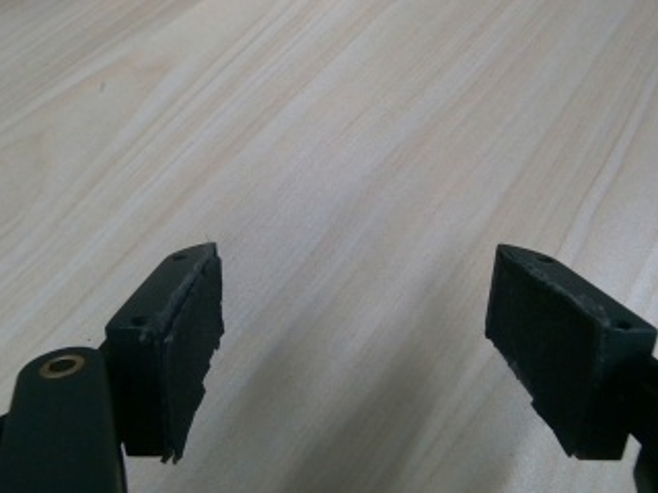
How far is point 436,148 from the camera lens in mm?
158

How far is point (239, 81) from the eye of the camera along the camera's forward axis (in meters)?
0.171

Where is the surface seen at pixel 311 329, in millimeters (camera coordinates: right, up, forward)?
(-5, -25, 132)

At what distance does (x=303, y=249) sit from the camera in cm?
14.3

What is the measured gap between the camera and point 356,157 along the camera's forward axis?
6.18 inches

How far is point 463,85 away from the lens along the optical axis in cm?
17.0

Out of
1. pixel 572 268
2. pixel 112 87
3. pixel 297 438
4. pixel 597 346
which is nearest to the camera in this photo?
pixel 597 346

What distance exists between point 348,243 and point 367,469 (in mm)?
65

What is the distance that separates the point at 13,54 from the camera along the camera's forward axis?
0.177 metres

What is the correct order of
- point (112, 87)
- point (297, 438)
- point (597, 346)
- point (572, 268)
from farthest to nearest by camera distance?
point (112, 87)
point (572, 268)
point (297, 438)
point (597, 346)

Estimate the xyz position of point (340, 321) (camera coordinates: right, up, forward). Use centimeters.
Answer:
(0.3, -2.2, 13.3)

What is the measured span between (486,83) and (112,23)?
0.155 metres

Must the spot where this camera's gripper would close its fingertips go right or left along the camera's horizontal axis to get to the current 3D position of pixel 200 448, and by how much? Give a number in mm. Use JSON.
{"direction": "left", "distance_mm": 41}

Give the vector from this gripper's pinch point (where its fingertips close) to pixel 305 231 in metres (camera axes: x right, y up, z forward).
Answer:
(-0.014, 0.013, 0.032)

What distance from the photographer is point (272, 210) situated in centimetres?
14.8

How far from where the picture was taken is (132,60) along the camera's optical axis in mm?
175

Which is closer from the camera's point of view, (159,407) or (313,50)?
(159,407)

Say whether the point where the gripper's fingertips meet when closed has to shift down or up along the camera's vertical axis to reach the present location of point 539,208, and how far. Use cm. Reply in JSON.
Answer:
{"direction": "up", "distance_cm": 2.0}

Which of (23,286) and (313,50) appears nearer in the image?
(23,286)

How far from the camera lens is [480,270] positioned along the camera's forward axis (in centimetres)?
14.0

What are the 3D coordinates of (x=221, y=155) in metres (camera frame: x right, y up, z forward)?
(-0.038, 0.032, 0.157)

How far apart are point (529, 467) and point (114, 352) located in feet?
0.353

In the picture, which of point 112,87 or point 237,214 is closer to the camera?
point 237,214

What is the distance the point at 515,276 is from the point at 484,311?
0.057 meters

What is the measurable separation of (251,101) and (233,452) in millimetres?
120

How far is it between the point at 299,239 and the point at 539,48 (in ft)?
0.411

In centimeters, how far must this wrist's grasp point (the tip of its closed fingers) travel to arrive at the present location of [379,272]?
2.7
